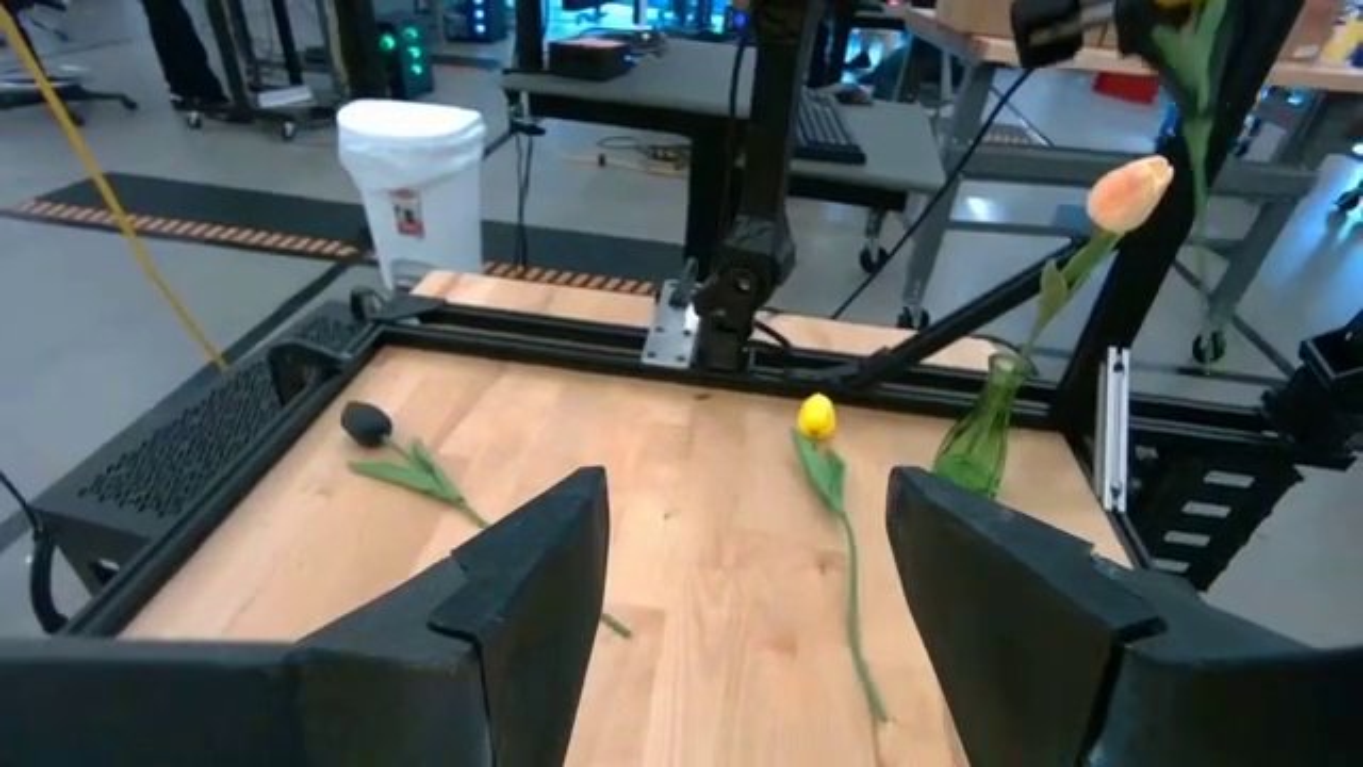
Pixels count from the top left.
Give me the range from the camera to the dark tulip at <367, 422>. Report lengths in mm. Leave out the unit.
606
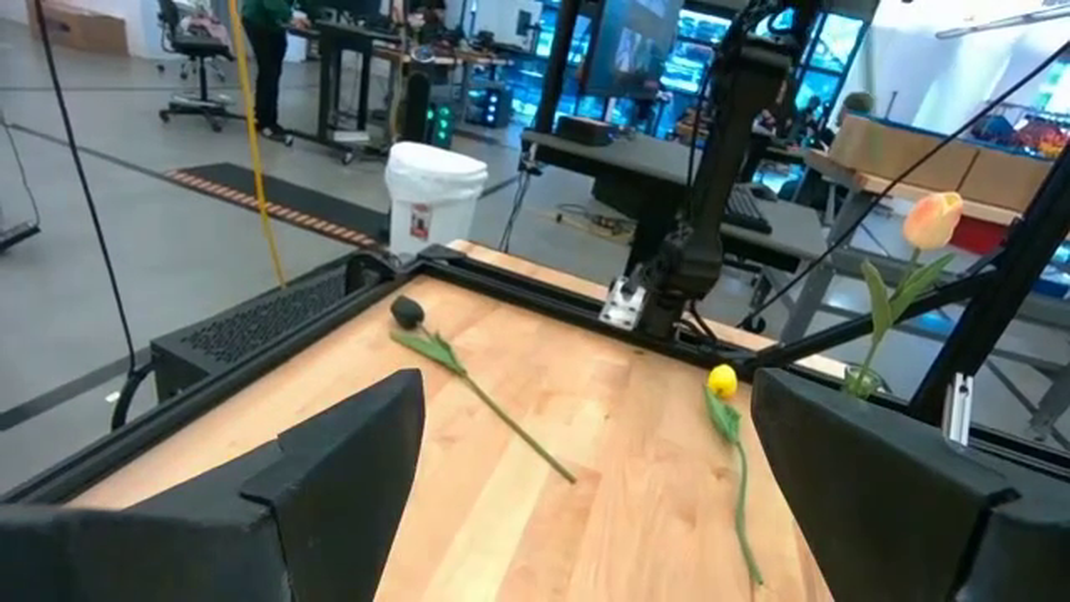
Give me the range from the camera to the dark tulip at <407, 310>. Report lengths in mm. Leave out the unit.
684
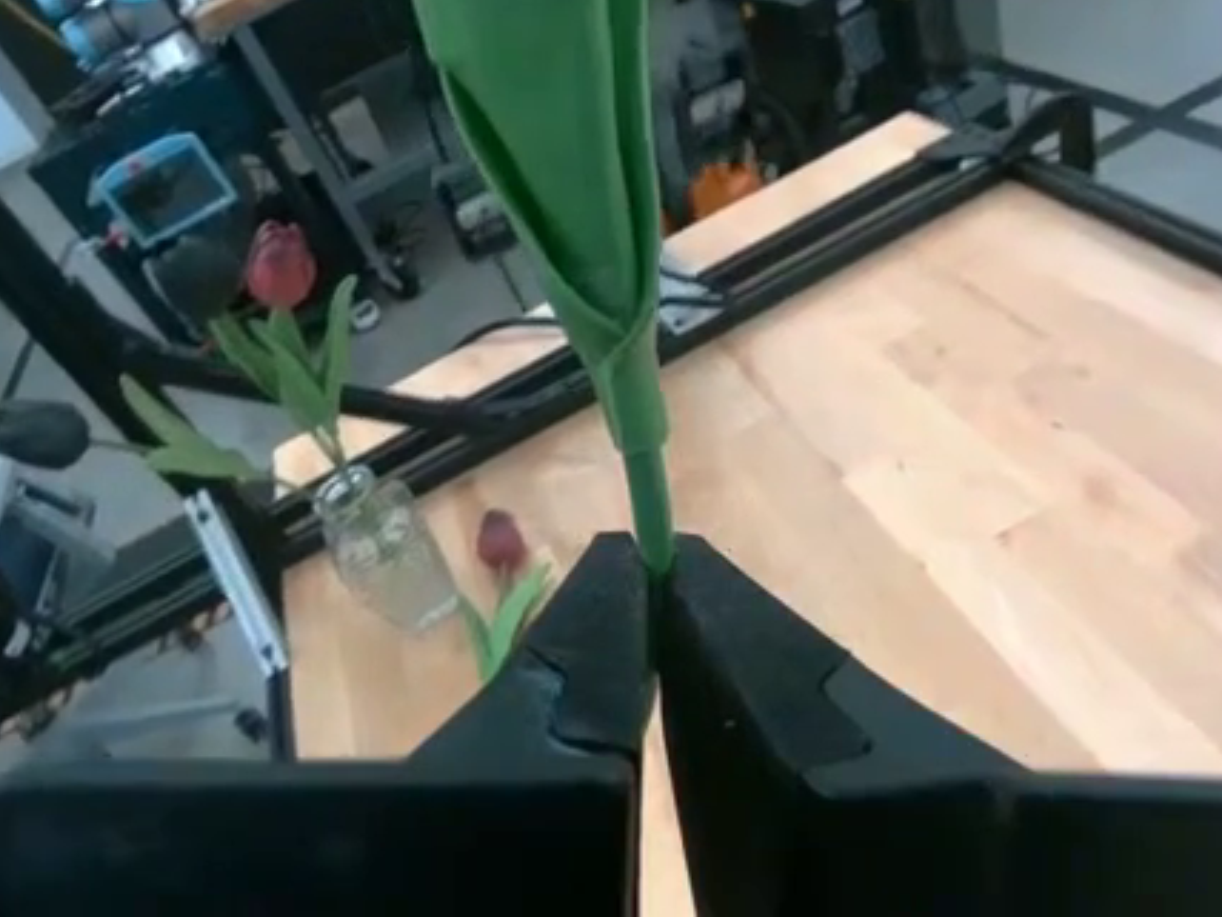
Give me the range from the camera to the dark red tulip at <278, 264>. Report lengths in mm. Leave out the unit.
464
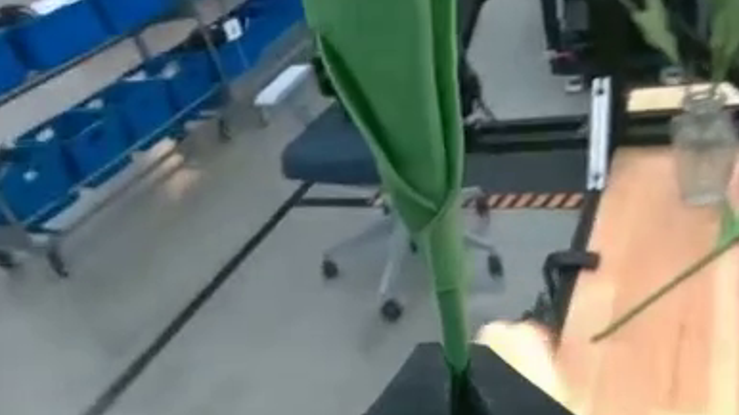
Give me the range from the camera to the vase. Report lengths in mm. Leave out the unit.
700
